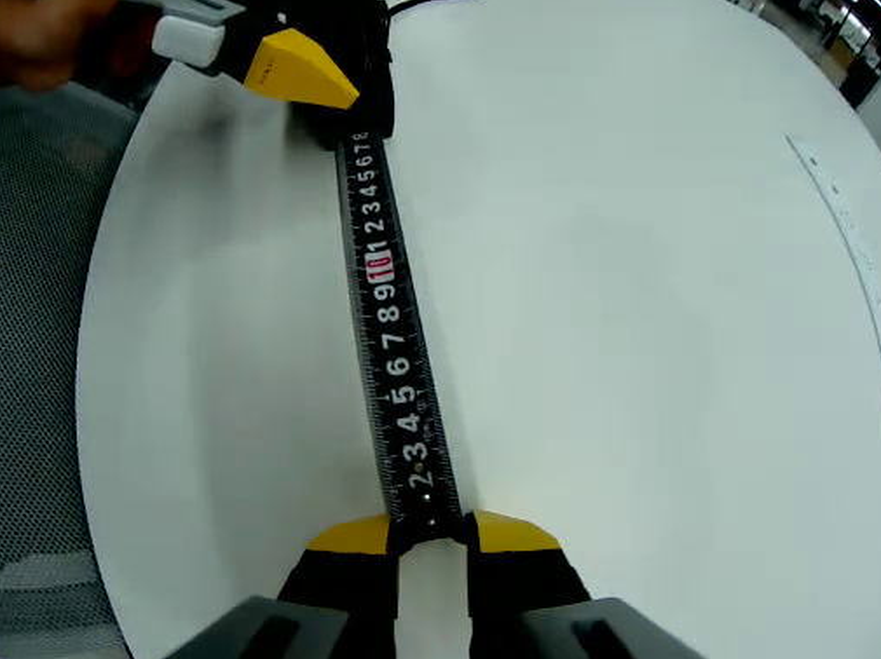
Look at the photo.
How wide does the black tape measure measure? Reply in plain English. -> Somewhere near 0.8 in.
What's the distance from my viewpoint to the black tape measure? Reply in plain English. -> Maybe 4.5 in.
